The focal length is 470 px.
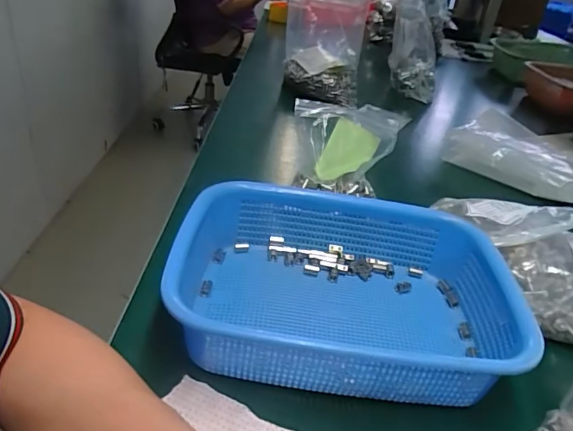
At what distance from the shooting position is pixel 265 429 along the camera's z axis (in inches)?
13.06

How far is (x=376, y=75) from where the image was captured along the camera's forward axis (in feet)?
5.153

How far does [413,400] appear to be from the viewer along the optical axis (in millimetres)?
356

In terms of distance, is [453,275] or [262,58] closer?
[453,275]

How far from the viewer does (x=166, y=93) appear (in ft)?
8.334

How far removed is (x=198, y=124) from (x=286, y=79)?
5.669 ft

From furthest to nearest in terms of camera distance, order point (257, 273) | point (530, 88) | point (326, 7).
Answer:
point (326, 7)
point (530, 88)
point (257, 273)

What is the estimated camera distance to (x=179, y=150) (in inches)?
102.27

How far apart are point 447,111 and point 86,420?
1299 millimetres

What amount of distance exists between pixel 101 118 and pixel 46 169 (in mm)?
395

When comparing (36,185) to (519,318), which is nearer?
(519,318)

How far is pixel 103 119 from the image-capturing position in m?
2.588

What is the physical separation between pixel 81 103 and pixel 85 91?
69 millimetres

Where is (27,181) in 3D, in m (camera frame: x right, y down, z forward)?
(-1.340, -0.175, 2.438)

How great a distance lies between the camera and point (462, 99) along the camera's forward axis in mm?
1330

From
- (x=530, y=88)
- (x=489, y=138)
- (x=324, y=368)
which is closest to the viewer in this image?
(x=324, y=368)

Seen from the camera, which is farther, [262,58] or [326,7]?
[326,7]

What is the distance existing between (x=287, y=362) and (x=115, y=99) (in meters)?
2.539

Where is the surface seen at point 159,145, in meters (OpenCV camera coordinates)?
(-0.705, -0.387, 2.601)

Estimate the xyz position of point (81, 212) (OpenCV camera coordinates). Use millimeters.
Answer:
(-1097, -17, 2524)

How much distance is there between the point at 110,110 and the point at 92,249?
2.512ft

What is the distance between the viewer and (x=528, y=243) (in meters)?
0.523

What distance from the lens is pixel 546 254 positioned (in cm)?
50.9
